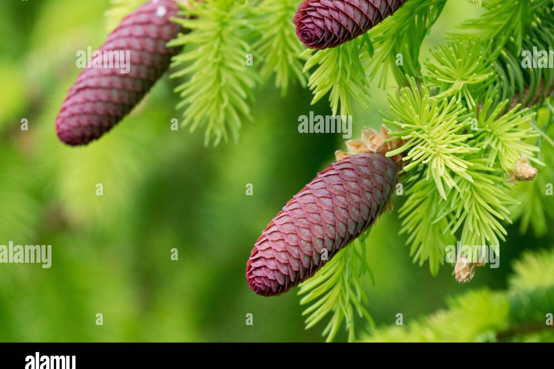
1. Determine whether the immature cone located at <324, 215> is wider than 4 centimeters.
No
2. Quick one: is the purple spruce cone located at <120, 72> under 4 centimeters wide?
Yes
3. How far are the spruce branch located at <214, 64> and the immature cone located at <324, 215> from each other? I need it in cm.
7.8 centimeters
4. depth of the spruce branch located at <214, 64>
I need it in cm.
29.3 centimeters
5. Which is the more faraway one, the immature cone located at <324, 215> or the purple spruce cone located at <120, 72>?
The purple spruce cone
